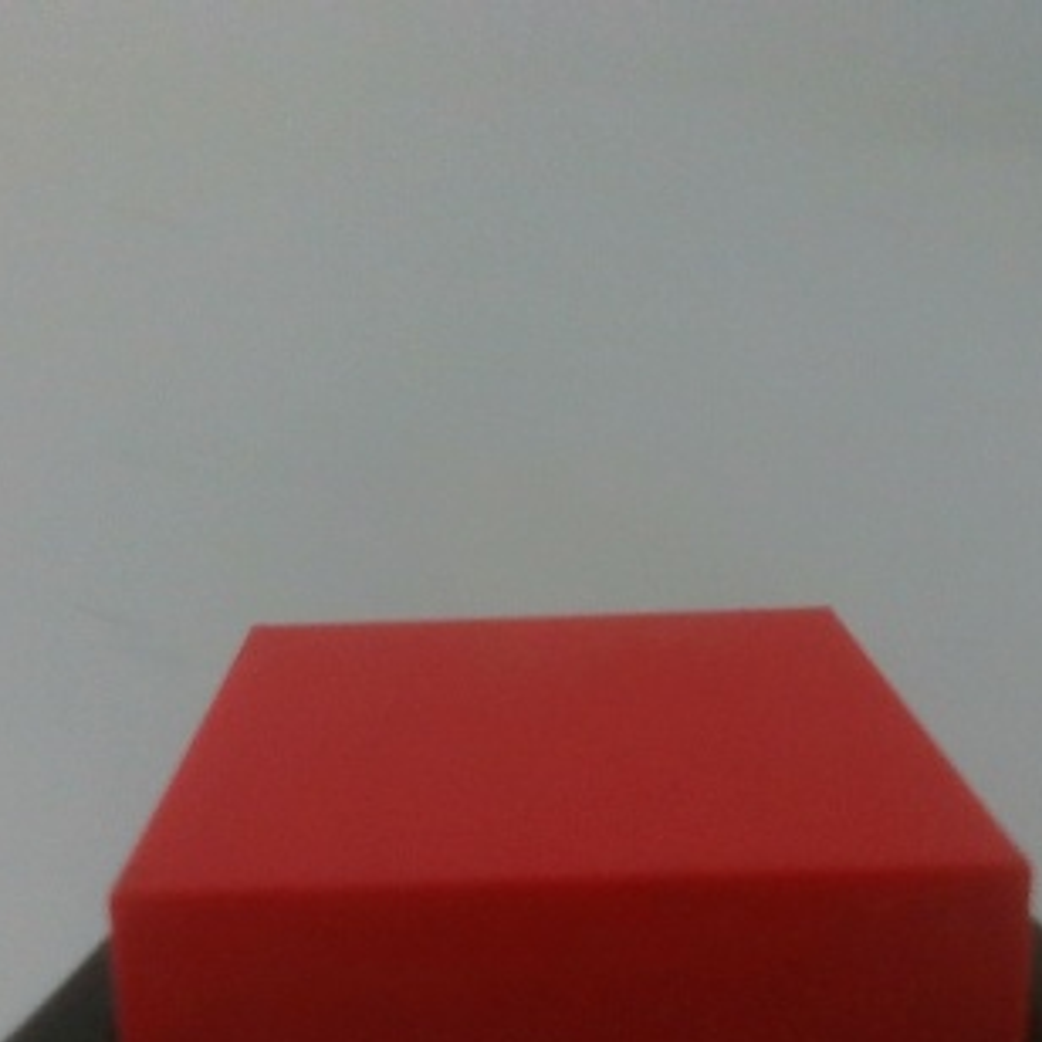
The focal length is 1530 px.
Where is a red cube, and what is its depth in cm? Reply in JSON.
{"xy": [576, 884], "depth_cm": 9.0}
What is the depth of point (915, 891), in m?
0.093
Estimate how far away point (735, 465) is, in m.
0.239
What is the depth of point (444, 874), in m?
0.091
